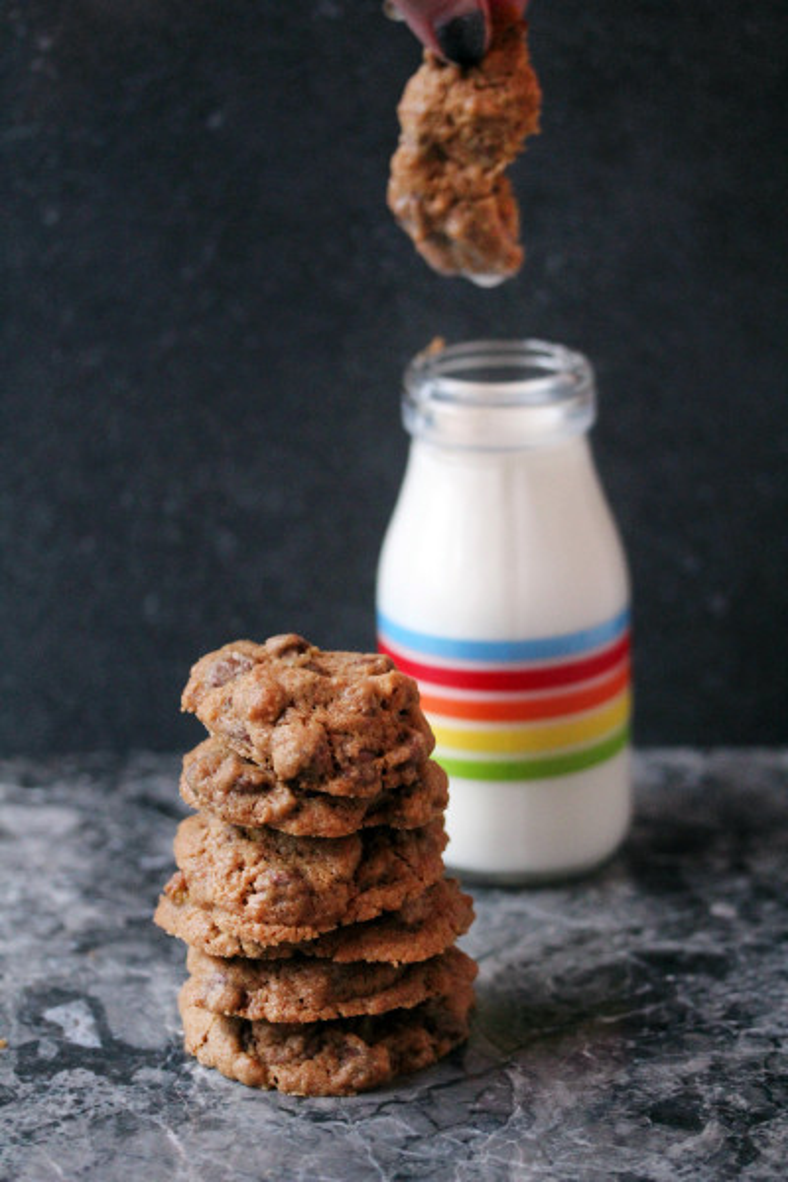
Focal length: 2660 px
**Could you tell me the width of the glass milk bottle? Round it. Reply in plain English.**
The glass milk bottle measures 6 cm across.

**How long does the cookie at (335,944) measure from end to end? Round it. Reply in plain English.**
The length of the cookie at (335,944) is about 7 cm.

**What's the range from the camera to the cookie at (335,944)? Round it. Reply in plain English.**
The cookie at (335,944) has a depth from the camera of 58 cm.

**How far does the camera sit from the glass milk bottle? Round it. Reply in plain English.**
From the look of it, the glass milk bottle is 67 cm from the camera.

**What is the length of the glass milk bottle at its widest or tallest, whichever is longer? Round it. Reply in plain English.**
The estimate for the length of the glass milk bottle is 14 cm.

